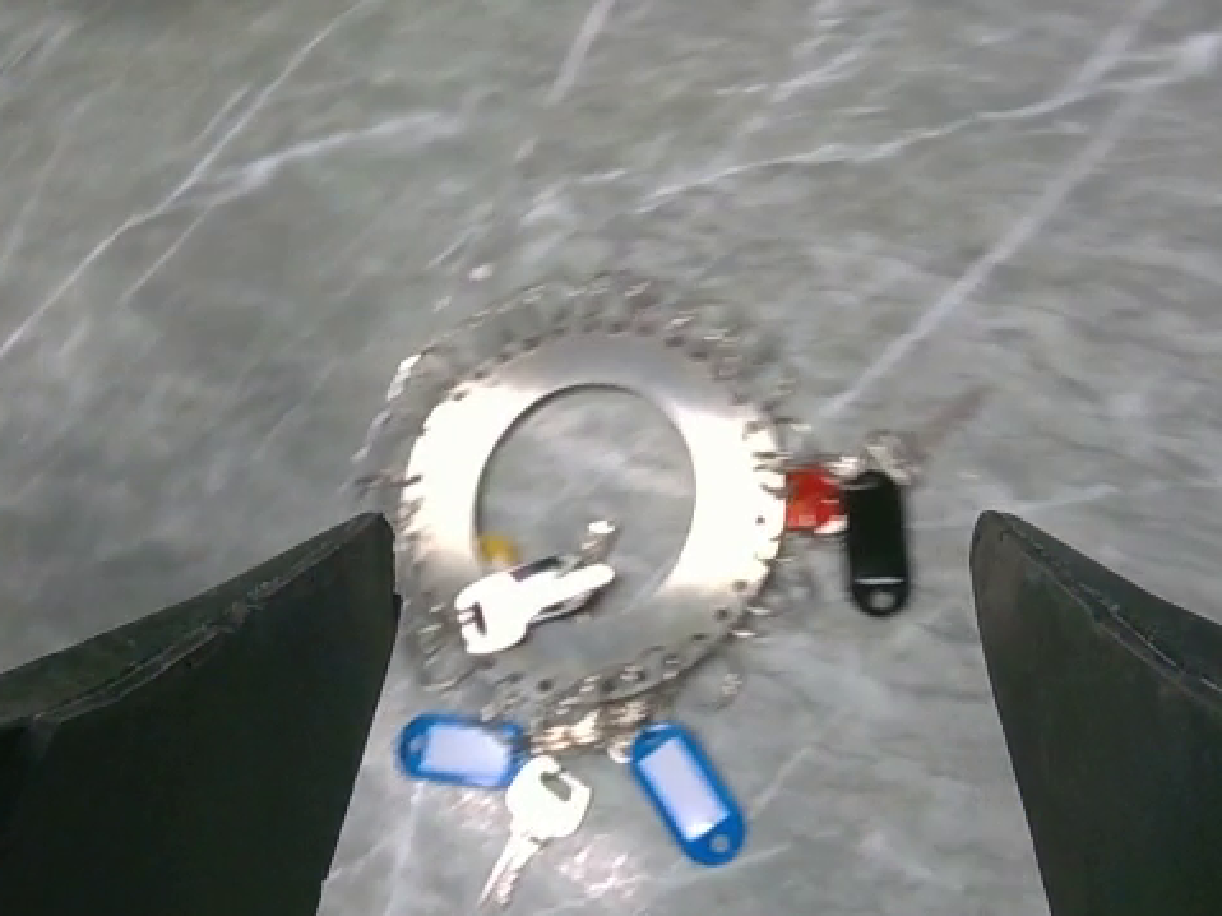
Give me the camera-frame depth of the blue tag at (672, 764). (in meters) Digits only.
0.327

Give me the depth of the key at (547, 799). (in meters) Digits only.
0.333

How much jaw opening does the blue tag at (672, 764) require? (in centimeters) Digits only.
2.3

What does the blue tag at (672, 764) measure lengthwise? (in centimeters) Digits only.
4.9

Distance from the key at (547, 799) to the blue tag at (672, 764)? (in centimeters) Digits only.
4.5

